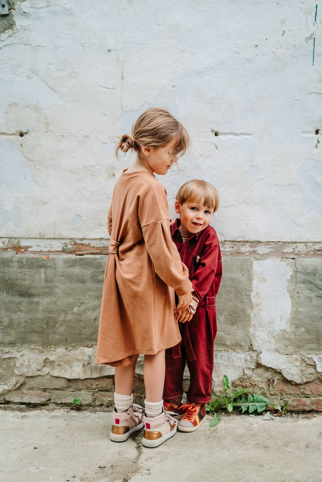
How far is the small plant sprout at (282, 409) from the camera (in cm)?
234.4
